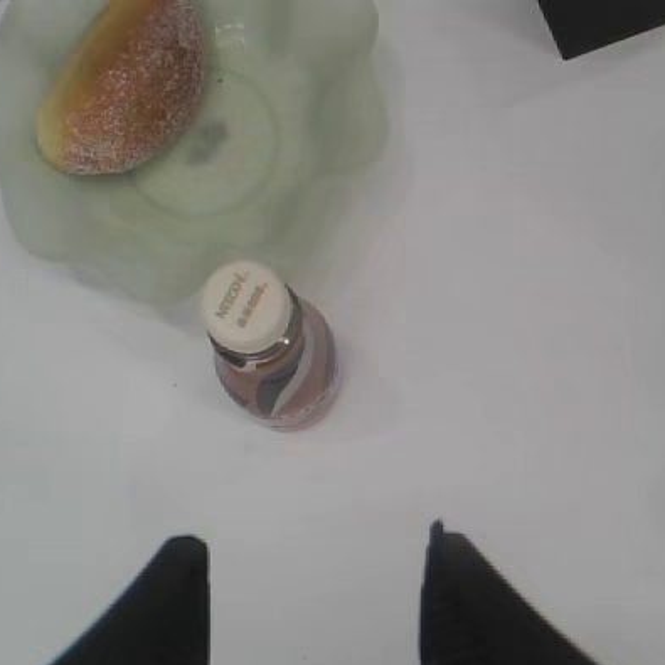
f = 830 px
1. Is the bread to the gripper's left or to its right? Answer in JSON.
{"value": "left"}
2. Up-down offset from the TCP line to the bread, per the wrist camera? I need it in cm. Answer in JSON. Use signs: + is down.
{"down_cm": -5}
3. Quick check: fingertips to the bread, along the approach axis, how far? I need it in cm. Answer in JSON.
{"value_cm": 35}
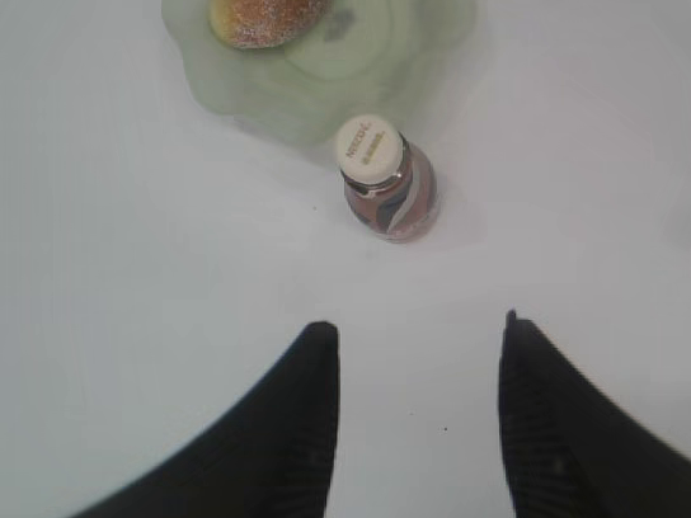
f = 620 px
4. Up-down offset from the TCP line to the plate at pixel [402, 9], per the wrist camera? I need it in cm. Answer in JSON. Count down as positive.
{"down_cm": -4}
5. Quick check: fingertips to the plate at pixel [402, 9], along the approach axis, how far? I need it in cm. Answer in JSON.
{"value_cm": 40}
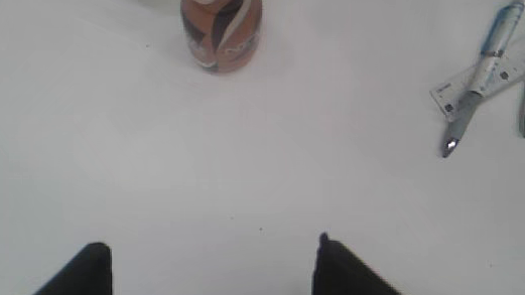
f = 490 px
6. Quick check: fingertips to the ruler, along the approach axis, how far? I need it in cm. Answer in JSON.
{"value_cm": 29}
